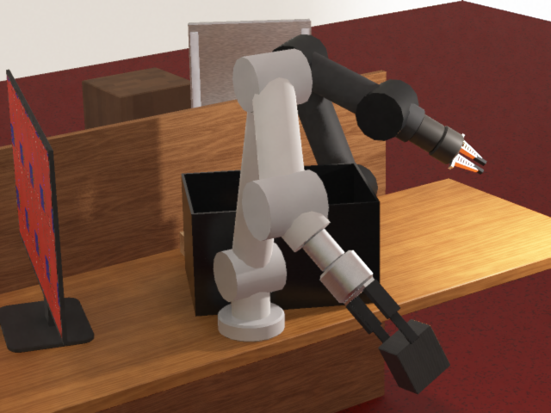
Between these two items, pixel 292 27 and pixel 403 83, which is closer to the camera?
pixel 403 83

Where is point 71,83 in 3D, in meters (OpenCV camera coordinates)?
(-1.053, -0.639, 7.603)

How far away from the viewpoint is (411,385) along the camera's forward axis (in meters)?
2.388

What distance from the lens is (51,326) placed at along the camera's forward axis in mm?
2921

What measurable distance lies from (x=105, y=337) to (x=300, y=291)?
40.8 centimetres

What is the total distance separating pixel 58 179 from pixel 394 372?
1.280 meters

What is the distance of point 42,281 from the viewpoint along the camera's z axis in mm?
2849

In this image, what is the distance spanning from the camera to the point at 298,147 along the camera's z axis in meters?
2.503

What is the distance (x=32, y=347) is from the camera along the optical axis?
283.4 cm

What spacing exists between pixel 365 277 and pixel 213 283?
2.081ft

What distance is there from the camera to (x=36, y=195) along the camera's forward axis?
277.6cm

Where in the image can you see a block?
(414, 358)

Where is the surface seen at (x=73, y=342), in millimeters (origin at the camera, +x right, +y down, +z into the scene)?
(-392, 265, 2856)

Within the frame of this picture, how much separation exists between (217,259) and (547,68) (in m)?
5.131

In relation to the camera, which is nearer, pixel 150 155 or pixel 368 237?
pixel 368 237

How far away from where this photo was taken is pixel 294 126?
2531 mm

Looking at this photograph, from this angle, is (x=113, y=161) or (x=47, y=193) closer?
(x=47, y=193)

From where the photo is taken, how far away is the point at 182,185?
10.196 feet
